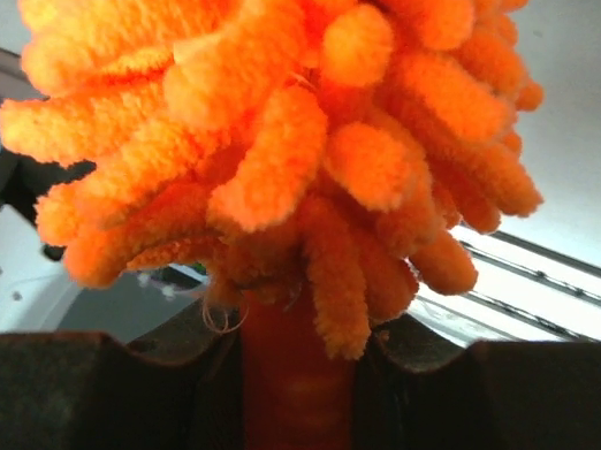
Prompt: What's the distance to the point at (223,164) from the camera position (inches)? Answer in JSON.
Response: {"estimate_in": 2.7}

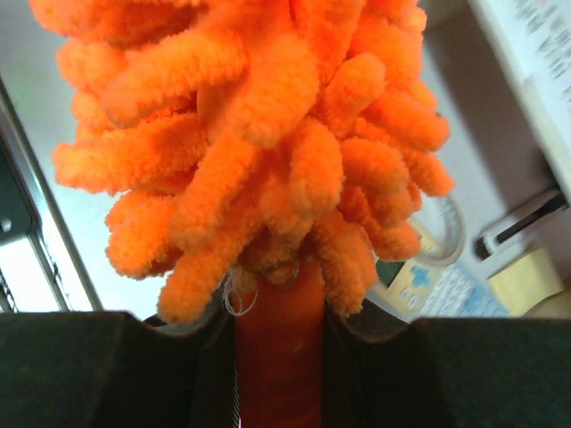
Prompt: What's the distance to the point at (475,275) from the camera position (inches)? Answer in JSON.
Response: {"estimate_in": 13.7}

